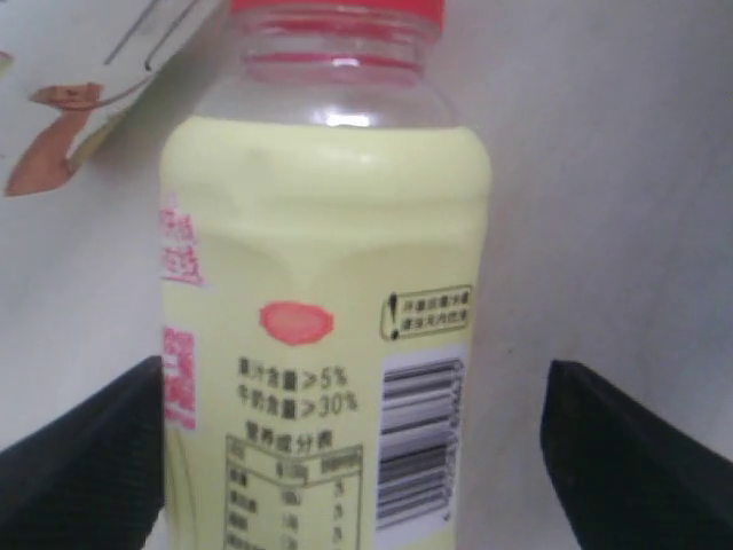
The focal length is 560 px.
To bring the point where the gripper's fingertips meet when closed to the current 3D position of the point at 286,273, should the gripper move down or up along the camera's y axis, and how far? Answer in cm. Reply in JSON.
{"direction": "up", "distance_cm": 2.8}

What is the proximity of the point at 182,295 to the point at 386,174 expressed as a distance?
0.135 ft

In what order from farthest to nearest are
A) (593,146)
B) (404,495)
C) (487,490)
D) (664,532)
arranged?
(487,490) → (593,146) → (404,495) → (664,532)

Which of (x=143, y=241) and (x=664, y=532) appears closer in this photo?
(x=664, y=532)

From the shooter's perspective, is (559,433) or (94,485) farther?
(559,433)

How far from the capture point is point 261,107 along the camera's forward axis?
94 millimetres

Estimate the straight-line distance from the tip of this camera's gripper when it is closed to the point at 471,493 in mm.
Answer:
55

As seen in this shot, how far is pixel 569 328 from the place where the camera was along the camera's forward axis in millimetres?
139

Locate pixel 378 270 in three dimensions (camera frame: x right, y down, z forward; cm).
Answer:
(0.2, 0.4, 9.2)

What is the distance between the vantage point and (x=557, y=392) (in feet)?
0.369

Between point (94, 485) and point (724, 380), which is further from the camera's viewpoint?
point (724, 380)

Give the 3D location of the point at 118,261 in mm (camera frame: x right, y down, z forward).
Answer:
(-73, 4, 169)

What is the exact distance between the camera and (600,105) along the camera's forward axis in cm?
12.9

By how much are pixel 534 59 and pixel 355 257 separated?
7.2cm

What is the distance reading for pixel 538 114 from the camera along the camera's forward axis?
0.132 m

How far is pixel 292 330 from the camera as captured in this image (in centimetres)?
9.0

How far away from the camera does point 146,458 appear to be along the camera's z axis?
3.97 inches

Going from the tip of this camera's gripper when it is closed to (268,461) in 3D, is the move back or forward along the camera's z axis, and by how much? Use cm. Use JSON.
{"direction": "back", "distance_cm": 2.5}

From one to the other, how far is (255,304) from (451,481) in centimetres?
5.2

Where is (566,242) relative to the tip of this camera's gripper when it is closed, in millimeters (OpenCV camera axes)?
(47, -34, 16)

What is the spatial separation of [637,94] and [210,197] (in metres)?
0.096

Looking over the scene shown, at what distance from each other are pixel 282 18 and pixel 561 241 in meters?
0.082

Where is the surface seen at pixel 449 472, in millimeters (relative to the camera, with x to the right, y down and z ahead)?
(16, 42, 107)

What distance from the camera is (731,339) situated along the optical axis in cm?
13.0

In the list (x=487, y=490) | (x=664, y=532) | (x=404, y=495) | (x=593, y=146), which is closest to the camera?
(x=664, y=532)

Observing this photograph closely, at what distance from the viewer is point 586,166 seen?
131 mm

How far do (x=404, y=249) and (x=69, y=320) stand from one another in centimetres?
13.2
